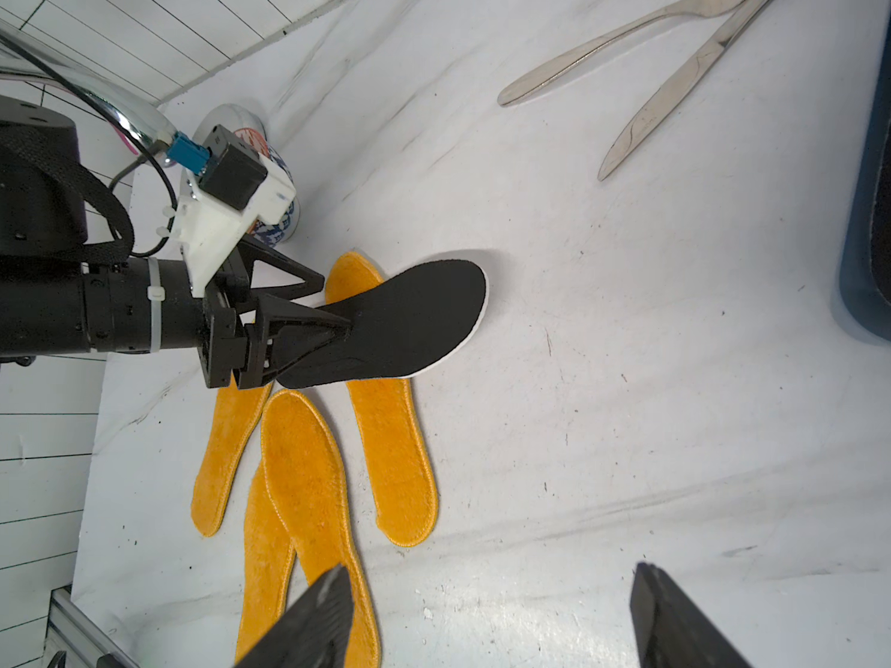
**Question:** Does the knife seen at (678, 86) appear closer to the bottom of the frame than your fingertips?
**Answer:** No.

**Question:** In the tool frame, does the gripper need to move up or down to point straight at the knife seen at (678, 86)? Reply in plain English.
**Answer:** In the tool frame, pointing straight at the knife seen at (678, 86) requires the gripper to move up.

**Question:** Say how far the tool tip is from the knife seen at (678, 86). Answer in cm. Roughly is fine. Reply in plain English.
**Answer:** The straight-line distance between the gripper tips and the knife seen at (678, 86) is 28 cm.

